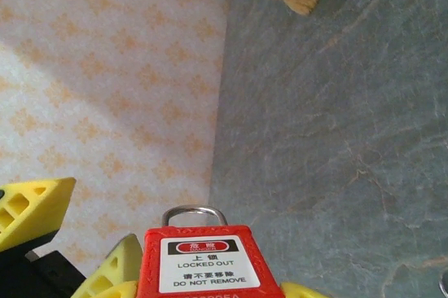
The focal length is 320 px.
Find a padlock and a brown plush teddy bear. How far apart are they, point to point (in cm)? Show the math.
Padlock: pixel (204, 274), depth ≈ 8.6 cm
Brown plush teddy bear: pixel (301, 6), depth ≈ 40.2 cm
Offset across the image ≈ 27.4 cm
Depth offset = 40.2 − 8.6 = 31.6 cm
Straight-line distance = √(offset across the image² + depth offset²) = √(27.4² + 31.6²) = 41.8 cm
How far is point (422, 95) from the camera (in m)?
0.26
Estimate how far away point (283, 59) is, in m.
0.47
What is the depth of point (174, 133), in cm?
77.1
